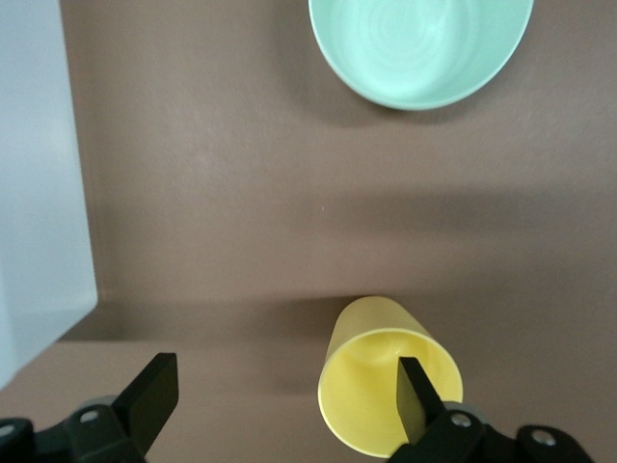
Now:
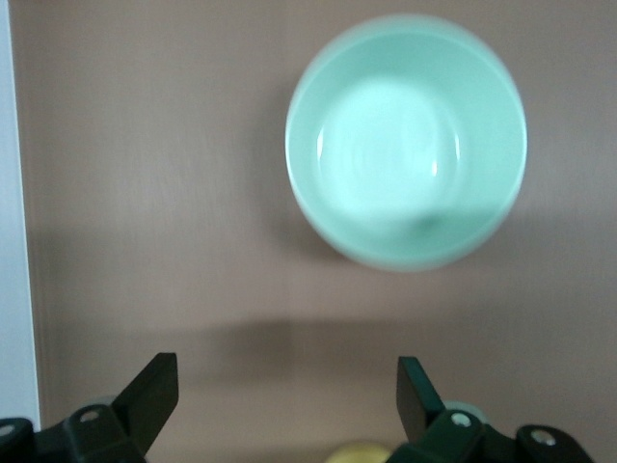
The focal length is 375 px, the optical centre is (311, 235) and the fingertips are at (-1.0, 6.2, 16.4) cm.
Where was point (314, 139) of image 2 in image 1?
[333, 3]
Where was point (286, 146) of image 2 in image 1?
[309, 5]
